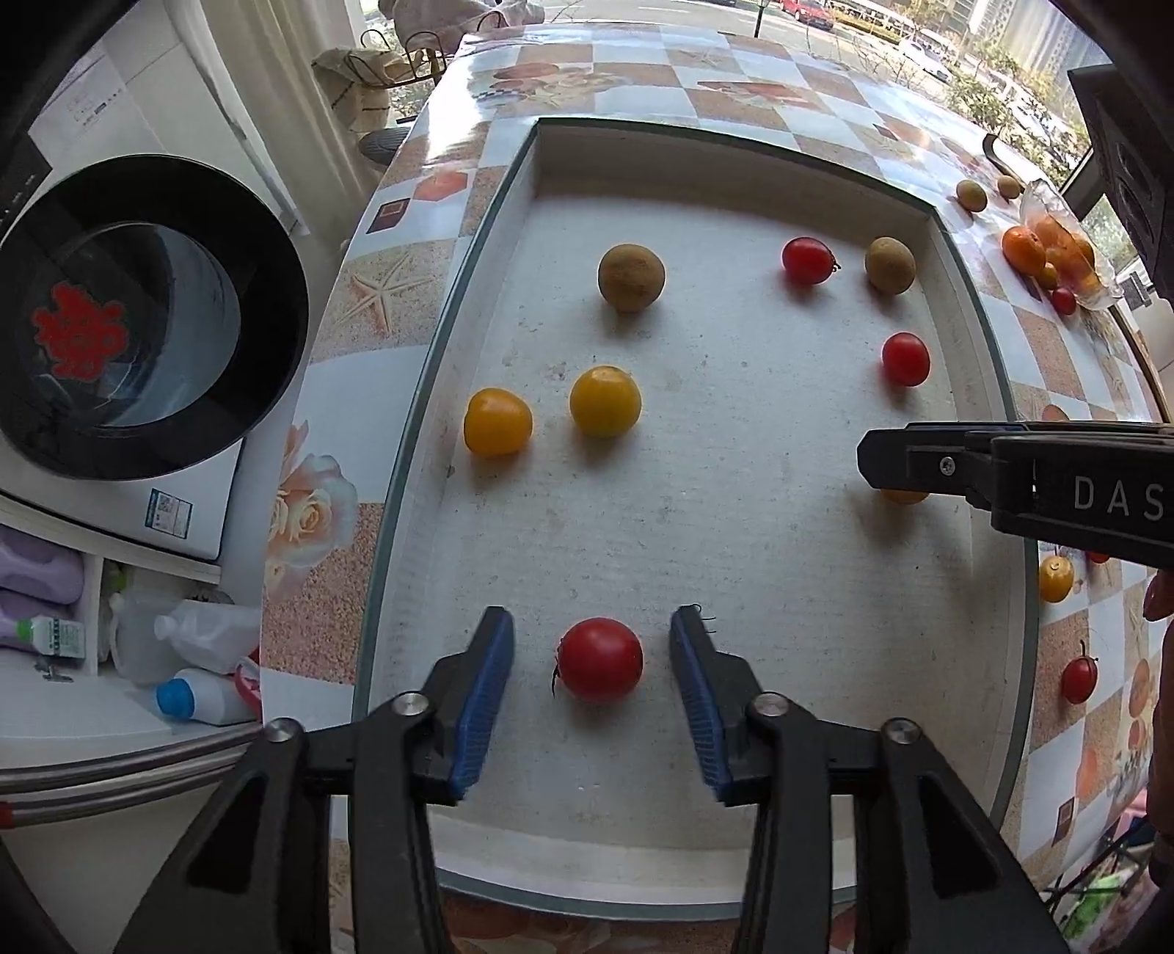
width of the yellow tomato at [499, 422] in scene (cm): 2.1
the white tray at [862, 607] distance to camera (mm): 128
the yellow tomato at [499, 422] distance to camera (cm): 13.1
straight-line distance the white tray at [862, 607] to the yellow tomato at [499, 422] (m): 0.131
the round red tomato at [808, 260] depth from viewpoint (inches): 5.9
